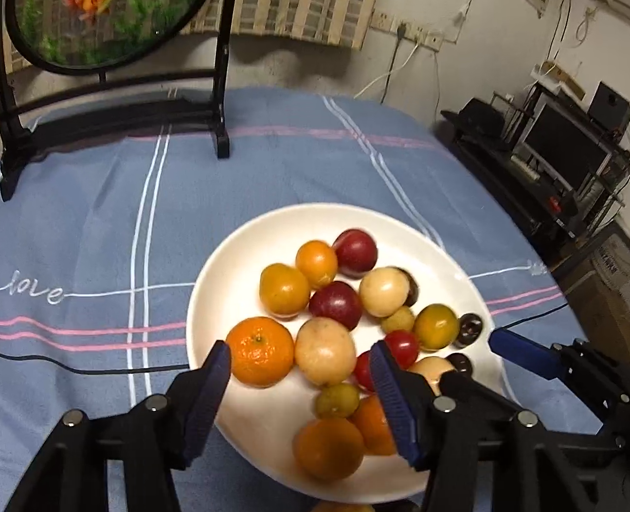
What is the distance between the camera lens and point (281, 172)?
36.7 cm

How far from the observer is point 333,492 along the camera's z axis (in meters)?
0.128

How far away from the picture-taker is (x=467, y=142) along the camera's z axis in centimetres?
109.9

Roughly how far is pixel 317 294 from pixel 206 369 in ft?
0.427

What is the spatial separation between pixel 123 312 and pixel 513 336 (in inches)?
11.10

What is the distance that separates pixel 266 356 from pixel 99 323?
0.143 metres

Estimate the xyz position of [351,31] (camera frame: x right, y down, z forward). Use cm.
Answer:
(12.7, -72.6, 76.1)

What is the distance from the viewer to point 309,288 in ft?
0.726

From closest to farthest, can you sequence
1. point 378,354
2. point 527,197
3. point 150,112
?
point 378,354 < point 150,112 < point 527,197

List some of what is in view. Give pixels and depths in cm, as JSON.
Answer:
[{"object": "blue striped tablecloth", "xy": [81, 232], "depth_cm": 23.3}]

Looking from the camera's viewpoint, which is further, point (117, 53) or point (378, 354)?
point (117, 53)

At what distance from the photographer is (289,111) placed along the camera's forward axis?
1.598ft

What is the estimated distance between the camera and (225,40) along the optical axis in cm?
31.1

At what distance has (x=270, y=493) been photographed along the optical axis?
0.145 m

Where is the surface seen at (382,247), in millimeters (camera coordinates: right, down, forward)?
(68, -8, 295)

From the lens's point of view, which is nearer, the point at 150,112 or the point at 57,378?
the point at 57,378

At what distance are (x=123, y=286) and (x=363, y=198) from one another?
282 mm

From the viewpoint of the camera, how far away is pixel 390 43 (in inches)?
36.10
